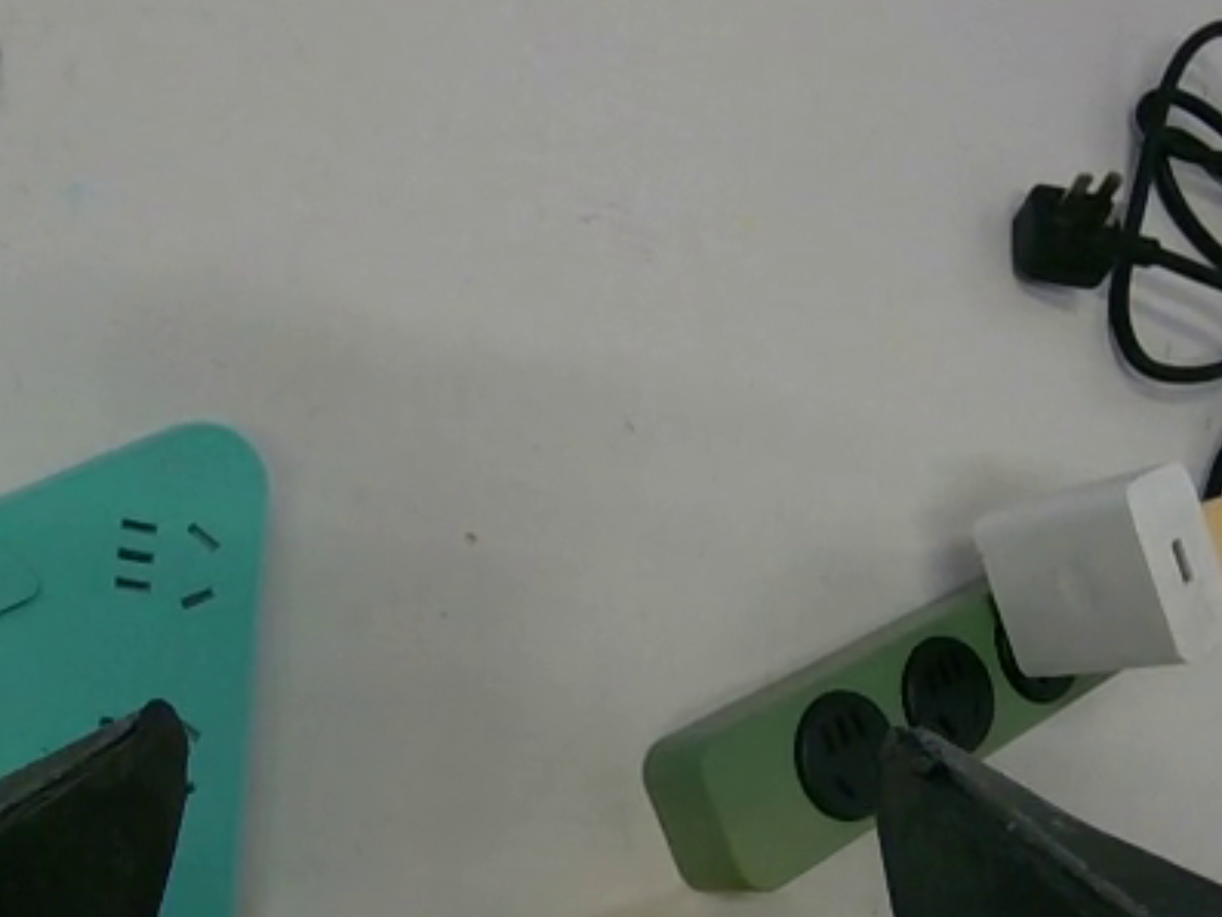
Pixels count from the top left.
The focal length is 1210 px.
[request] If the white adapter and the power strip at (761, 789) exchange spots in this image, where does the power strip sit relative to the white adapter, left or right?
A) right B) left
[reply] A
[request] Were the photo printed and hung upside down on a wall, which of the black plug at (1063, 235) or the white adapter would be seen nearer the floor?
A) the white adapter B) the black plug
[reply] B
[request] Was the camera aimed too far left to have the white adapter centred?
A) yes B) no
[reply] A
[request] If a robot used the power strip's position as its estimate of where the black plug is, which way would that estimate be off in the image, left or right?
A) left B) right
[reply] A
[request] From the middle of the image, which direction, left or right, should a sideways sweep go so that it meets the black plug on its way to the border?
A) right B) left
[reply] A
